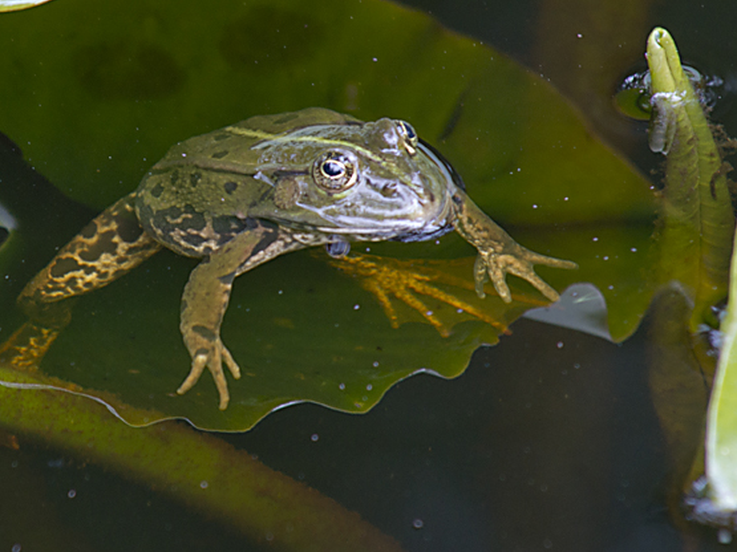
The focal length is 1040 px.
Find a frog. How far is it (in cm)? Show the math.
Pixel: (270, 219)
Endpoints: (23, 291), (461, 179)
Size in the image = √((461 − 23)² + (291 − 179)²) = 452 px
Physical size ≈ 6.8 cm
Distance from the camera = focal length × physical size ÷ size in the image = 1040 × 6.8 ÷ 452 = 15.6 cm
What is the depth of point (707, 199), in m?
0.137
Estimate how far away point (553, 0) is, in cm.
17.9
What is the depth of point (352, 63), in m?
0.172
